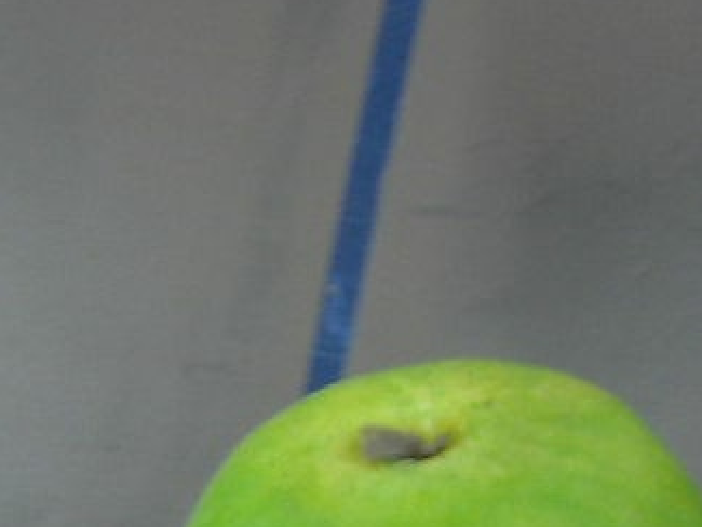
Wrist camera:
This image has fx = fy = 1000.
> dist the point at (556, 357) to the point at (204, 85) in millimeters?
Roughly 120 mm.
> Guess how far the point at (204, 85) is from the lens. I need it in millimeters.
Roughly 251 mm.
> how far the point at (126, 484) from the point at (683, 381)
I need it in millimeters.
Roughly 156 mm.
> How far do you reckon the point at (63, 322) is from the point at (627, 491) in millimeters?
Roughly 164 mm.
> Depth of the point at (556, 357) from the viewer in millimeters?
Roughly 276 mm.
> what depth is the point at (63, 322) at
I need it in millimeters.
Roughly 262 mm.
